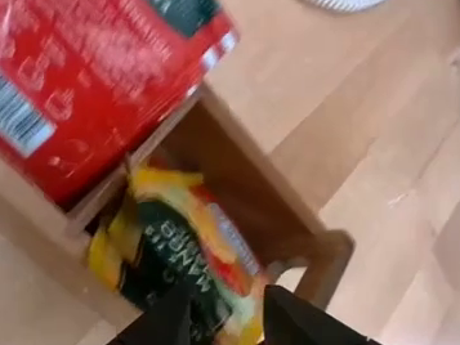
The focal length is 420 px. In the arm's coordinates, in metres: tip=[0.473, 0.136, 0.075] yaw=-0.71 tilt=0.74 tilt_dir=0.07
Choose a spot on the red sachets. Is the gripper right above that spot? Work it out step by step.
Red sachets: pixel (62, 74)
Going straight down, the gripper lands at: (107, 300)
Error right in the image ≈ -0.038 m
Error up in the image ≈ 0.065 m
Image right, in the arm's axes = (cos(yaw), sin(yaw)) = (cos(-0.71), sin(-0.71)) = (0.758, -0.652)
Image up, in the arm's axes = (-sin(yaw), cos(yaw)) = (0.652, 0.758)
Move = error right × image right + error up × image up = -0.038 × (0.758, -0.652) + 0.065 × (0.652, 0.758) = (0.014, 0.074) m
Goal = tip + move = (0.473, 0.136) + (0.014, 0.074) = (0.487, 0.210) m
Distance to move = √(0.014² + 0.074²) = 0.075 m
Lined up (within 0.02 m)? 0.075 ≥ 0.02, so no
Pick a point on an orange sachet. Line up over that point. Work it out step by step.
Orange sachet: pixel (184, 254)
Going straight down, the gripper lands at: (107, 300)
Error right in the image ≈ 0.002 m
Error up in the image ≈ 0.015 m
Image right, in the arm's axes = (cos(yaw), sin(yaw)) = (cos(-0.71), sin(-0.71)) = (0.758, -0.652)
Image up, in the arm's axes = (-sin(yaw), cos(yaw)) = (0.652, 0.758)
Move = error right × image right + error up × image up = 0.002 × (0.758, -0.652) + 0.015 × (0.652, 0.758) = (0.011, 0.010) m
Goal = tip + move = (0.473, 0.136) + (0.011, 0.010) = (0.484, 0.146) m
Distance to move = √(0.011² + 0.010²) = 0.015 m
Already lined up (within 0.02 m)? 0.015 < 0.02, so yes
